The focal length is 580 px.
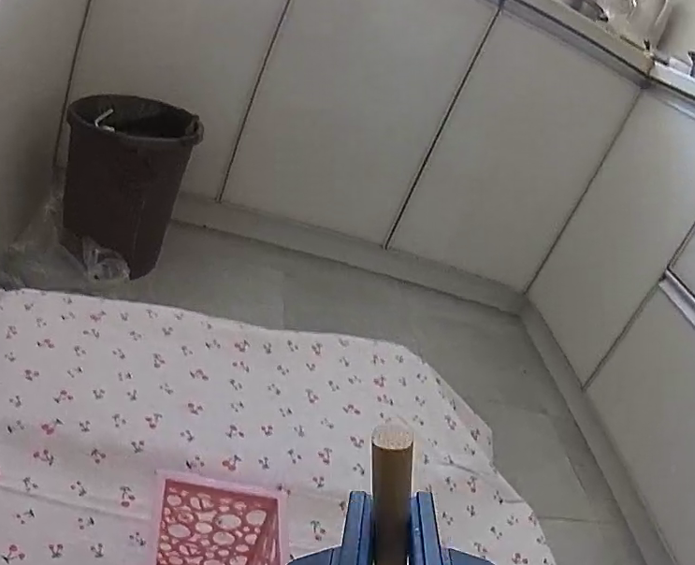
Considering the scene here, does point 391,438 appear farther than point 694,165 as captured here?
No

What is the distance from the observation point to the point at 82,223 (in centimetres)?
98.0

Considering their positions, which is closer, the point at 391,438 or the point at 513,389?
the point at 391,438

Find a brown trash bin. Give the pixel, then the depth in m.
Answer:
(132,181), 0.947 m

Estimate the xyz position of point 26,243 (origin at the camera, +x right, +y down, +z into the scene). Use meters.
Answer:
(-0.599, -0.091, 0.961)

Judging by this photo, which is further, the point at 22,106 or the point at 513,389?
the point at 513,389

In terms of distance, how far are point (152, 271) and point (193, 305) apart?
127 millimetres

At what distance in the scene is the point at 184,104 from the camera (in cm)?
115.8

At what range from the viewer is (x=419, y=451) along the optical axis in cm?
53.9

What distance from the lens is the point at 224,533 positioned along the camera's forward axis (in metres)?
0.331

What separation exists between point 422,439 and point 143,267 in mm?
735

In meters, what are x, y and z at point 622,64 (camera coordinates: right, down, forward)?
(0.620, -0.533, 1.172)

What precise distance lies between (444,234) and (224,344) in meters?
0.903

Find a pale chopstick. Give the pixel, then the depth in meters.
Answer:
[394,505], 0.107 meters

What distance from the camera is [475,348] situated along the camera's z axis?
1329 millimetres

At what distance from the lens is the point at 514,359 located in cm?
135.5

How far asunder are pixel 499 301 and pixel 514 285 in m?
0.063

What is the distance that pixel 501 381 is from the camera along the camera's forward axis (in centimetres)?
125.2

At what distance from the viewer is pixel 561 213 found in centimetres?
137.1
